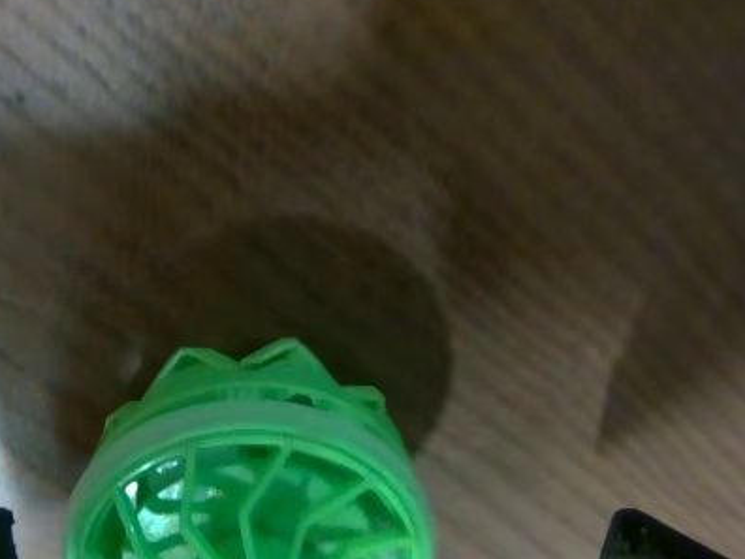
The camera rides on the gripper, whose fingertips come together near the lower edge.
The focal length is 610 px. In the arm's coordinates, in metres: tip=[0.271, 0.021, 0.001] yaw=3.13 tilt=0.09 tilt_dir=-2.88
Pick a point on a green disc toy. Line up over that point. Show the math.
Green disc toy: at (251, 533)
Where the gripper would land: (293, 543)
Gap right in the image ≈ -0.007 m
Gap up in the image ≈ 0.013 m
Image right, in the arm's axes = (cos(yaw), sin(yaw)) = (cos(3.13), sin(3.13)) = (-1.000, 0.012)
Image up, in the arm's axes = (-sin(yaw), cos(yaw)) = (-0.012, -1.000)
Move = gap right * image right + gap up * image up = -0.007 * (-1.000, 0.012) + 0.013 * (-0.012, -1.000) = (0.007, -0.013) m
Goal = tip + move = (0.271, 0.021) + (0.007, -0.013) = (0.278, 0.008) m
Distance to move = sqrt(0.007^2 + (-0.013)^2) = 0.015 m
Already lined up (within 0.02 m)? 0.015 < 0.02, so yes
